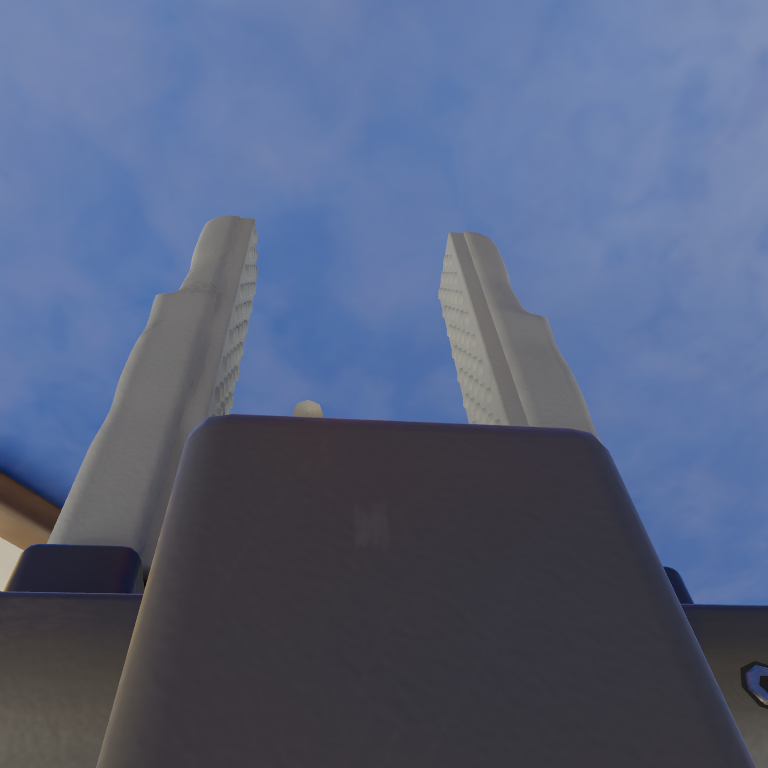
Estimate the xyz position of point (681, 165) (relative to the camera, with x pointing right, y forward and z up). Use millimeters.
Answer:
(140, 331, 103)

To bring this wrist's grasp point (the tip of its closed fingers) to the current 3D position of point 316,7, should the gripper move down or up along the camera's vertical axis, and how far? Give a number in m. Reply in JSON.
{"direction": "up", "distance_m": 0.122}

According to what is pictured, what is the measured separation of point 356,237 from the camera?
0.344 metres

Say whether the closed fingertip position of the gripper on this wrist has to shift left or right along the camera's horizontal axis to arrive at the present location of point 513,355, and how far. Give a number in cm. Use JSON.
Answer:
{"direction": "right", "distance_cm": 3.0}

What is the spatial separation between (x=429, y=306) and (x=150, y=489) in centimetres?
29.1

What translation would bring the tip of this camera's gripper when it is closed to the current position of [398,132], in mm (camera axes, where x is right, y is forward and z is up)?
(14, 150, 83)

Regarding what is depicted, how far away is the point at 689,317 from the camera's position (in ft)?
1.248

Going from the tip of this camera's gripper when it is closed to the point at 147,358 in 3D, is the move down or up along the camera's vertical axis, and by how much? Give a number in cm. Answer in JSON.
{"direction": "down", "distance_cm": 2.6}

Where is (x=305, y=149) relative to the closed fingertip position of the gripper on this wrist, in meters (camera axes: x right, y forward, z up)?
(-0.028, 0.152, 0.076)

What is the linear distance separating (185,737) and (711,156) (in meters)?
0.360

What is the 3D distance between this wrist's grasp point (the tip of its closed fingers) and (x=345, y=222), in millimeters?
180

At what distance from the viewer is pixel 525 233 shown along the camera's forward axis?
34.7cm

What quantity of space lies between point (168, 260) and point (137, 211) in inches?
1.07

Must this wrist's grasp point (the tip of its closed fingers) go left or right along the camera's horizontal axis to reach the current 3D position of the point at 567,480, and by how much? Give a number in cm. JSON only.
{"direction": "right", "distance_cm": 2.0}

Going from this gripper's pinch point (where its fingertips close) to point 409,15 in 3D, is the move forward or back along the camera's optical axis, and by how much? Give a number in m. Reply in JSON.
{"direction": "forward", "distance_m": 0.123}

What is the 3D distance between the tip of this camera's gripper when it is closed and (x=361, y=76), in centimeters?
16.9

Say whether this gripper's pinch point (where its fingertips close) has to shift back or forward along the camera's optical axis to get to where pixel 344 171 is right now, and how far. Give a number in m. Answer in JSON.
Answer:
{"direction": "forward", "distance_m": 0.159}

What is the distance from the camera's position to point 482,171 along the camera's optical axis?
32.8cm

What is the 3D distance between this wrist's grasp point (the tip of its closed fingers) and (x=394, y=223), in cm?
18.1

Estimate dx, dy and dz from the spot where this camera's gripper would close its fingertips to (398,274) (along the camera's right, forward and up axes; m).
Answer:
(0.015, 0.191, 0.026)
